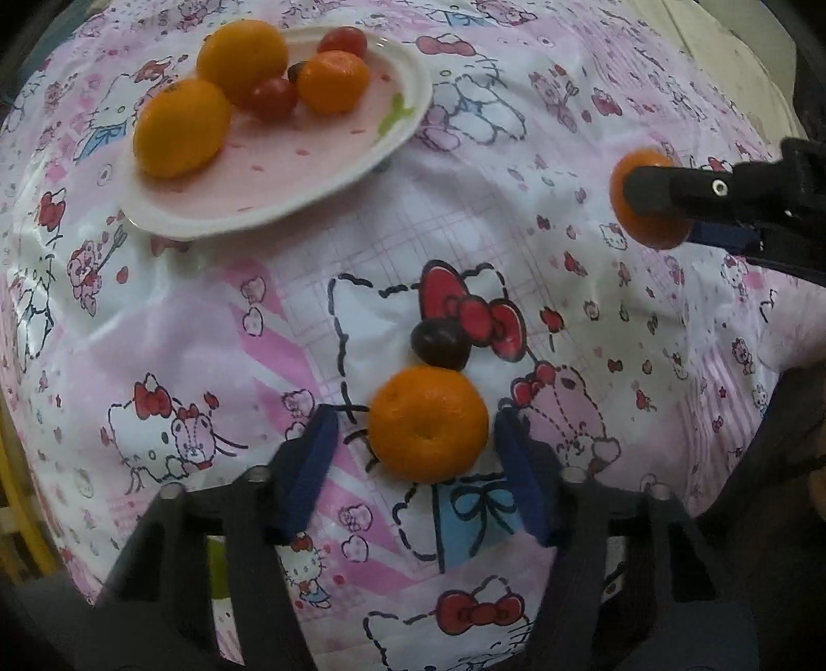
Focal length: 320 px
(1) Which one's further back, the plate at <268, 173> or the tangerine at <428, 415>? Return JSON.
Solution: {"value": "plate"}
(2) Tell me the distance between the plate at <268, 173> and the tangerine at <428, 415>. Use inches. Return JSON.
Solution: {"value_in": 5.8}
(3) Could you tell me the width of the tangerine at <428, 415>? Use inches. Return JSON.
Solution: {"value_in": 1.7}
